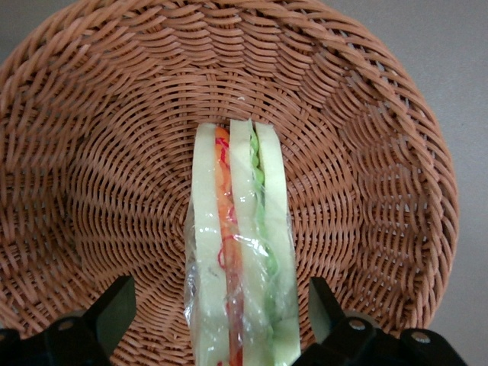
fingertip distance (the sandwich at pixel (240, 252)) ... 0.037 metres
